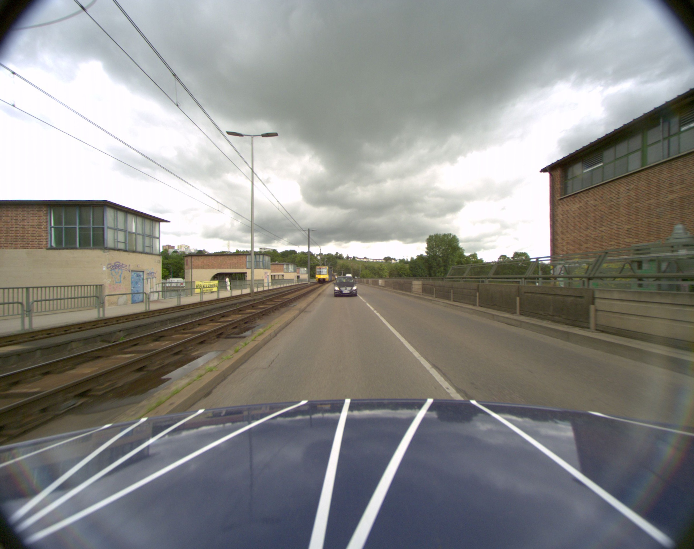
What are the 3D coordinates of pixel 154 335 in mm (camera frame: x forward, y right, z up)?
(6860, -5446, -1645)

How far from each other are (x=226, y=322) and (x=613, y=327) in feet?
33.8

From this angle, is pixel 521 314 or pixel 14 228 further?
pixel 14 228

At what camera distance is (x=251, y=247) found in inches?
572

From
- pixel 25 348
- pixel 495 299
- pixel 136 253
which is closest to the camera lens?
pixel 25 348

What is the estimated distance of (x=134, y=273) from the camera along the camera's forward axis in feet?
47.6

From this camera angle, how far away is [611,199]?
13103 mm

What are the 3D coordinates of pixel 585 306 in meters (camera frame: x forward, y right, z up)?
(5.28, 5.13, -0.64)

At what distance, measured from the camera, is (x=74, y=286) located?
12578mm

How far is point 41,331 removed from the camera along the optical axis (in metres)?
7.93

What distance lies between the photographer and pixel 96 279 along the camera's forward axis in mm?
12633

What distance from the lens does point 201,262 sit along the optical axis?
3956cm

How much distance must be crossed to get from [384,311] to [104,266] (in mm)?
14539

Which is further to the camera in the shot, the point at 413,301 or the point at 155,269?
the point at 155,269

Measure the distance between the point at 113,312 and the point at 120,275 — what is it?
2.51 m

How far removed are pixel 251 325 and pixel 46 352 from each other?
4.03 m

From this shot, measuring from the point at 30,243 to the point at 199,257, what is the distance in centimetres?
2820

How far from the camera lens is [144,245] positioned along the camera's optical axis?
15271 millimetres

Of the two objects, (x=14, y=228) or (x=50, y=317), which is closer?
(x=50, y=317)

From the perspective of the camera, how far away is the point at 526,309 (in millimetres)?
6888

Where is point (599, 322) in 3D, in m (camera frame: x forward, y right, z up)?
(4.93, 5.09, -0.92)

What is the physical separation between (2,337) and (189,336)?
5.80 meters

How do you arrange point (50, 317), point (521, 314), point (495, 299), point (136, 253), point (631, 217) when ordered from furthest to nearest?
point (136, 253)
point (631, 217)
point (50, 317)
point (495, 299)
point (521, 314)
